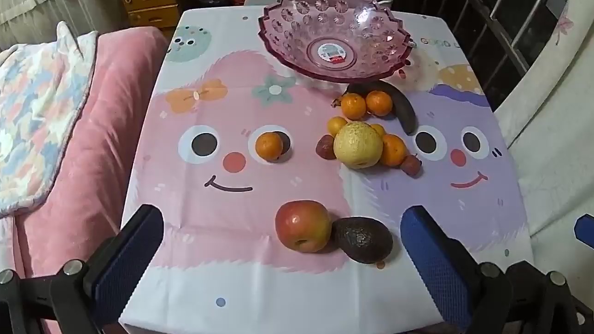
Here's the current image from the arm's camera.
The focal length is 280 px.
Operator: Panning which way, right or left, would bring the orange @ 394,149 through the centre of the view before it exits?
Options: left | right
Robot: right
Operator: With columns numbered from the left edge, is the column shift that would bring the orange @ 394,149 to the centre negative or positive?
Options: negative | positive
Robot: negative
